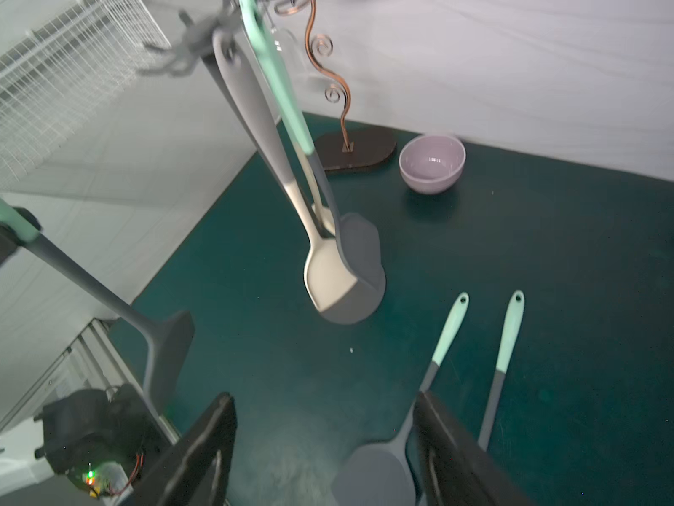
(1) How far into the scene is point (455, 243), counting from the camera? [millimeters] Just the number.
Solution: 520
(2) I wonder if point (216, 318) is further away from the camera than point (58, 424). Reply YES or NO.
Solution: YES
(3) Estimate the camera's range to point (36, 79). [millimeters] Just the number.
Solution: 422
